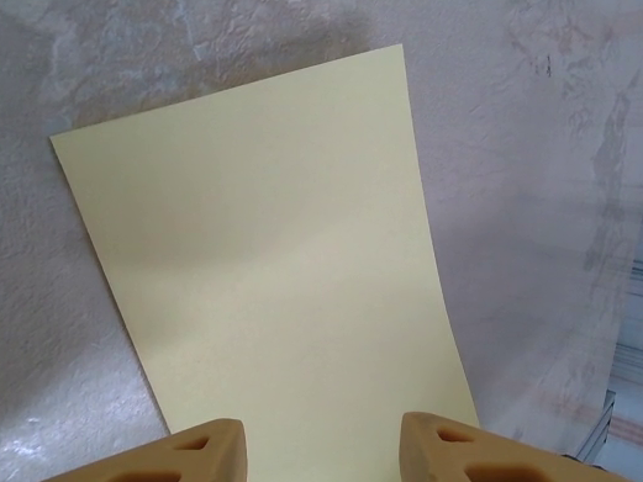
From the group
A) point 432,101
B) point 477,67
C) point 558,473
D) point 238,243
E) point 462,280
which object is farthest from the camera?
point 462,280

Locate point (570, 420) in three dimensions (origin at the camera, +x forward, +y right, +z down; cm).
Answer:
(48.6, 25.6, 18.5)

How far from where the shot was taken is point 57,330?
0.315 feet

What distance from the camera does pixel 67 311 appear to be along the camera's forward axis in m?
0.097

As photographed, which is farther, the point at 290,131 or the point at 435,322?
the point at 435,322

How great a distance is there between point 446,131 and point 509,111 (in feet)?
0.199

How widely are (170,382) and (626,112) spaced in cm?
43.9

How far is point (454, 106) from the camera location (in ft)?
0.647

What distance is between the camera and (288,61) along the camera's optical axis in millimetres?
129

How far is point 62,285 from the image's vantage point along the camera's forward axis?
0.314 ft

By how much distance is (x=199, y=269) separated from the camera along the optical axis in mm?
119

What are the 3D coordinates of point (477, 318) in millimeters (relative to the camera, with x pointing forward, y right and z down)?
(254, 82, 41)

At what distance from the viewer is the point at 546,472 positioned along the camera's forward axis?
66 millimetres

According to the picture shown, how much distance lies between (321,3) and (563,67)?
205mm

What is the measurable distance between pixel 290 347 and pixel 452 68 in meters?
0.124

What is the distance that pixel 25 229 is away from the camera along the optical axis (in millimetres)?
89

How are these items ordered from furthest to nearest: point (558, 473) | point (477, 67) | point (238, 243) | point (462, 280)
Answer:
point (462, 280) > point (477, 67) > point (238, 243) > point (558, 473)

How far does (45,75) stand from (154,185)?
3.0 cm

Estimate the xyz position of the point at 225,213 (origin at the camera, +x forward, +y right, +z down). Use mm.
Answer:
(123, -24, -7)

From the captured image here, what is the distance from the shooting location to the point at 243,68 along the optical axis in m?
0.119

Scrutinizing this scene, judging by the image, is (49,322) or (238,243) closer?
(49,322)

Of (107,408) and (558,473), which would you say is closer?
(558,473)
